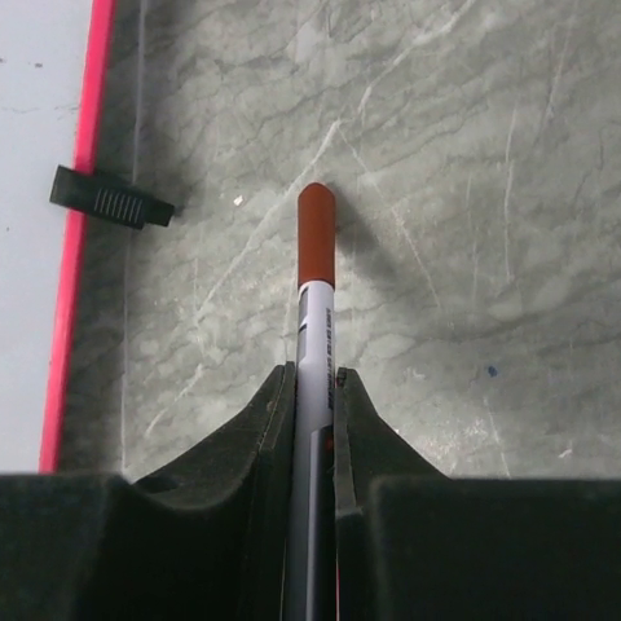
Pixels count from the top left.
Input: how much further forward from the fingertips to the marker near (313,246)
In cm, please. Just the number.
Output: 4.1
